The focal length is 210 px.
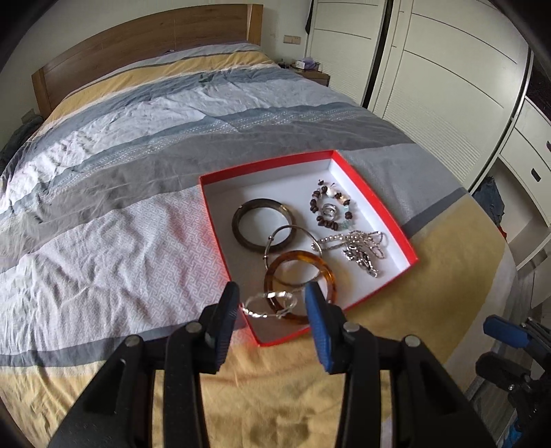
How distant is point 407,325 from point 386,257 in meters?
0.093

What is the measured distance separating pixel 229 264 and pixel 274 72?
3.342 feet

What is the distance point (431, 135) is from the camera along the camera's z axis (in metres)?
0.858

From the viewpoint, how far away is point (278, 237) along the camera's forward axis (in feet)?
0.790

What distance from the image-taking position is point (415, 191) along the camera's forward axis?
0.324 m

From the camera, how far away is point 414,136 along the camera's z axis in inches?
38.50

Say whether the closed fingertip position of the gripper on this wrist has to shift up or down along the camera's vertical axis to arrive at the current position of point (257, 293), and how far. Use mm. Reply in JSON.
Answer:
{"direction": "down", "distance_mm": 27}

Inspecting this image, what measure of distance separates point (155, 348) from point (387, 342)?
0.313 ft

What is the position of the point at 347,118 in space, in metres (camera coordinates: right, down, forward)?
(0.206, -0.316, 0.500)

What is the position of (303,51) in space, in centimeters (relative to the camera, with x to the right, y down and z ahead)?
(28.6, -165.6, 140.5)

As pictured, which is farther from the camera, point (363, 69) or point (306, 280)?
point (363, 69)

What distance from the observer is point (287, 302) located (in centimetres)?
20.0

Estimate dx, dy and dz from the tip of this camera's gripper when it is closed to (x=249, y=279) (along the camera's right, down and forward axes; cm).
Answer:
(-2.4, 1.4, 8.4)

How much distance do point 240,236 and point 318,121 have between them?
38.4 cm

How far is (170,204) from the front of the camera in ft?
0.861

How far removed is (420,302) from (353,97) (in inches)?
61.98

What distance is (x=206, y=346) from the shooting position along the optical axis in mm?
70

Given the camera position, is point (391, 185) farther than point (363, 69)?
No

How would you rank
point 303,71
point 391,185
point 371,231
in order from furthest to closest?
1. point 303,71
2. point 391,185
3. point 371,231

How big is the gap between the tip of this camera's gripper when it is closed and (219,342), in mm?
62

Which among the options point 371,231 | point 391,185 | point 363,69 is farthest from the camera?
point 363,69

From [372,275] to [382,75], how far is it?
4.695 feet

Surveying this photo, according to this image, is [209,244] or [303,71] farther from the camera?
[303,71]

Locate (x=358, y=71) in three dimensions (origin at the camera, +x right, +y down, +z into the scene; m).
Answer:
(0.611, -1.145, 1.090)

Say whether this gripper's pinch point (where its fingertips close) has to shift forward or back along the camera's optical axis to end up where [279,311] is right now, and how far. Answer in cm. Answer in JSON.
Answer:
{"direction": "forward", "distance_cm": 5.8}

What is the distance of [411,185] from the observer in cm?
33.4

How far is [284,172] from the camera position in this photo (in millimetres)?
294
